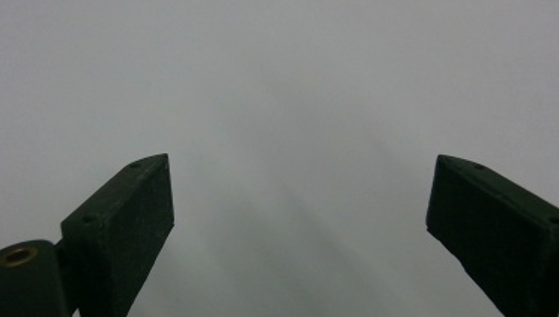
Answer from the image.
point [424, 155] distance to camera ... 17 centimeters
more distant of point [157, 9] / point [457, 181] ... Point [157, 9]
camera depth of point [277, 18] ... 19 centimeters
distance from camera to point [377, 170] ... 16 centimeters
